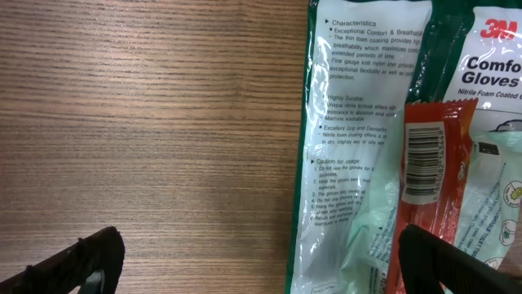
(1) Which is nearer the right edge of the frame, the pack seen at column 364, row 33 or the package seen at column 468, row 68?
Solution: the package
(2) If I put my fingers on the left side of the package, from the camera's view, are they between the package and the pack?
Solution: yes
(3) With pixel rows counted downward from the top edge, which has the smaller row number, the pack or the red packet seen at column 437, row 122?
Solution: the pack
(4) If the camera were rotated 180 degrees about its viewing axis, would the red packet seen at column 437, row 122 appear to the left of the gripper?
Solution: yes
